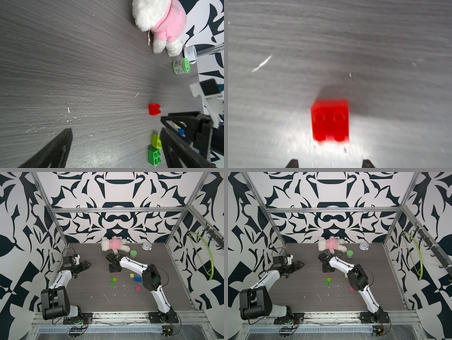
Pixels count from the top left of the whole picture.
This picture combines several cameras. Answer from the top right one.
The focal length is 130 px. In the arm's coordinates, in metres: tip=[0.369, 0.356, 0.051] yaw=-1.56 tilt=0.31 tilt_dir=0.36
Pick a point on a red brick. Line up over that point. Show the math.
Red brick: at (329, 121)
Spot straight below the gripper: (339, 135)
Gap right in the image ≈ -0.007 m
Gap up in the image ≈ 0.023 m
Image right, in the arm's axes = (cos(yaw), sin(yaw)) = (cos(-1.56), sin(-1.56)) = (0.011, -1.000)
Image up, in the arm's axes = (-sin(yaw), cos(yaw)) = (1.000, 0.011)
Move = gap right × image right + gap up × image up = -0.007 × (0.011, -1.000) + 0.023 × (1.000, 0.011) = (0.023, 0.007) m
Target = tip + move = (0.369, 0.356) + (0.023, 0.007) = (0.392, 0.363) m
Length of the move = √(0.023² + 0.007²) = 0.024 m
Lined up to begin with (within 0.02 m)? 0.024 ≥ 0.02, so no
